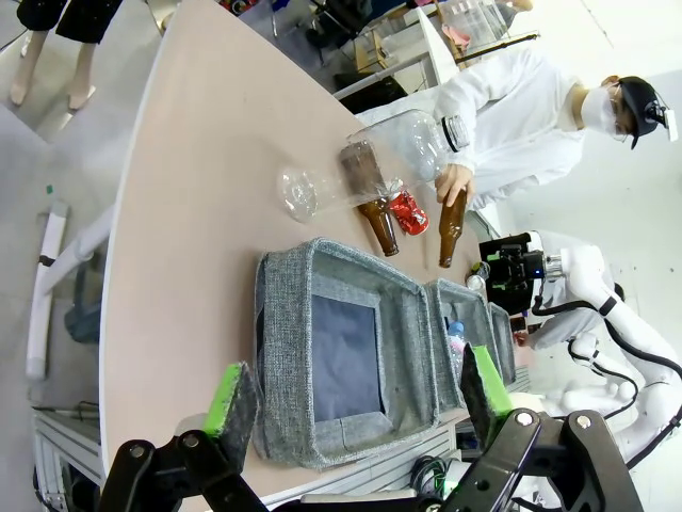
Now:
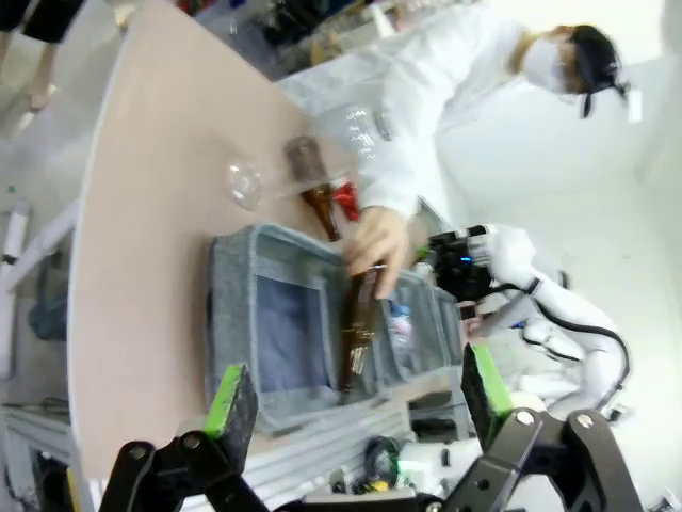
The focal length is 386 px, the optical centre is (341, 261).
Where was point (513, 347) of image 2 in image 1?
[557, 361]
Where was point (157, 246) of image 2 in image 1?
[202, 264]
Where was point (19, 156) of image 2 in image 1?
[57, 157]
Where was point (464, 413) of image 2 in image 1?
hidden
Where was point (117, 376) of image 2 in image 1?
[155, 409]
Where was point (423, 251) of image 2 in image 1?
[477, 264]
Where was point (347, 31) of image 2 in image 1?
[390, 35]
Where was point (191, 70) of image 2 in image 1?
[239, 70]
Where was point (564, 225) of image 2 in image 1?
[610, 235]
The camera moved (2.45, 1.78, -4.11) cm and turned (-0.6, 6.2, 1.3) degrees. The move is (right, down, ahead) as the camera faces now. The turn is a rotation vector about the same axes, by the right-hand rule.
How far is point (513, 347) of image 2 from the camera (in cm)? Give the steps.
Same point in image 1: (557, 361)
Lens distortion: too large to triangulate
Depth ≈ 327.2 cm
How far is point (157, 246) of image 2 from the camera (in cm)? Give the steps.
Same point in image 1: (202, 264)
Lens distortion: too large to triangulate
Depth ≈ 37.2 cm
